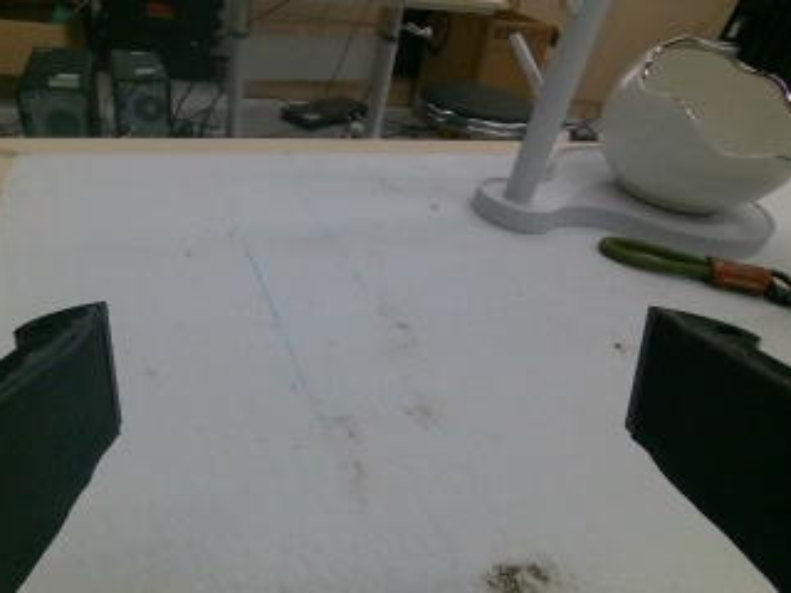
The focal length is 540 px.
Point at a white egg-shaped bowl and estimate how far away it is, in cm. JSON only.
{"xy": [681, 154], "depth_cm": 36.0}
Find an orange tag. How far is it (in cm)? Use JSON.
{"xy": [745, 277], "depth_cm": 33.7}
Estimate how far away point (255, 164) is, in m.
0.401
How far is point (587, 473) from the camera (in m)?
0.210
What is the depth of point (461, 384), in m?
0.241
